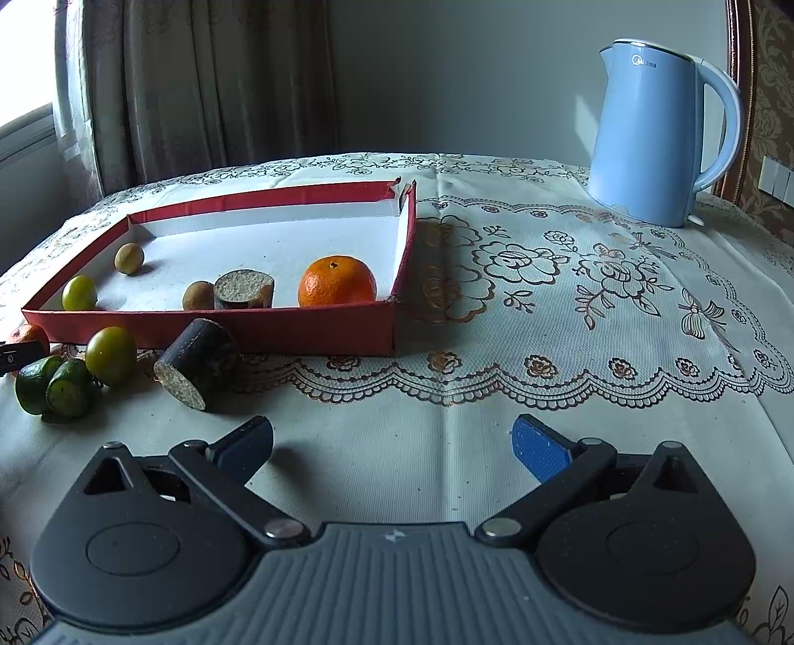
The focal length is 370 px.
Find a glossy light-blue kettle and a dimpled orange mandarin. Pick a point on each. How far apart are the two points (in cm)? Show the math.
Glossy light-blue kettle: at (646, 173), depth: about 33.6 cm
Dimpled orange mandarin: at (335, 278), depth: about 19.2 cm
Offset in the image plane: about 36.7 cm
Depth offset = 33.6 - 19.2 = 14.4 cm
Distance = sqrt(offset in the image plane^2 + depth offset^2) = sqrt(36.7^2 + 14.4^2) = 39.4 cm
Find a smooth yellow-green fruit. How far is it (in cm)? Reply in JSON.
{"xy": [111, 354], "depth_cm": 16.5}
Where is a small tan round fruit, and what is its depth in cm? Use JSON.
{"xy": [130, 254], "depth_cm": 27.0}
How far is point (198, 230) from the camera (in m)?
0.339
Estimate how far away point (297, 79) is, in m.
0.992
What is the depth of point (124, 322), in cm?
18.3
